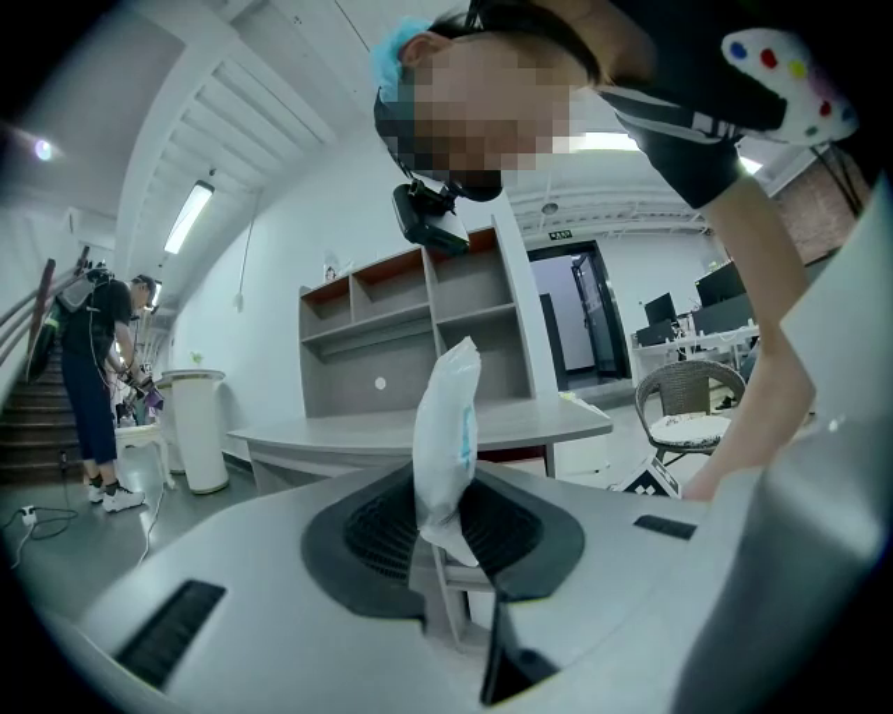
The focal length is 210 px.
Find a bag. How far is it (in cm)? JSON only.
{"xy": [444, 437], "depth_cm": 8.6}
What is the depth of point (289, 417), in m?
1.016
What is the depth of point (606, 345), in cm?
312.1
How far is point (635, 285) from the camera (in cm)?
276.2
